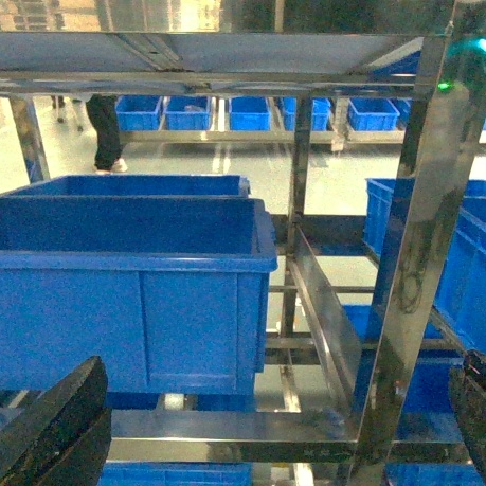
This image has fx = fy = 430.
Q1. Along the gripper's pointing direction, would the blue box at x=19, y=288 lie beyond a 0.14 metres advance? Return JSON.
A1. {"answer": true}

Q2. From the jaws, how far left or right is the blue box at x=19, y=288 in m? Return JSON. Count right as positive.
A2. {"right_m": -0.238}

